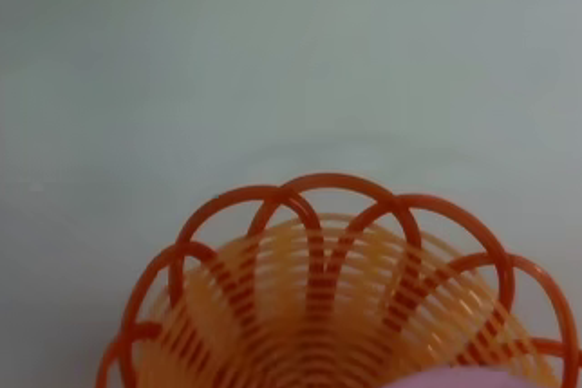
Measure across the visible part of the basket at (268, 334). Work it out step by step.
Actual size ~ 11.1 cm
Opposite edges: (122, 330), (575, 330)
Apparent size = 575 - 122 = 453 px
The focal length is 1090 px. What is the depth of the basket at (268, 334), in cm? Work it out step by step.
Depth = focal length * actual size / apparent size = 1090 * 11.1 / 453 = 26.7 cm
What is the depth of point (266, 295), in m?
0.29
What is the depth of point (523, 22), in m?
0.38
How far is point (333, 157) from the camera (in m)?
0.34
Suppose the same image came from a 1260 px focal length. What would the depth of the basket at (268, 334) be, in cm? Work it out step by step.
Depth = focal length * actual size / apparent size = 1260 * 11.1 / 453 = 30.9 cm
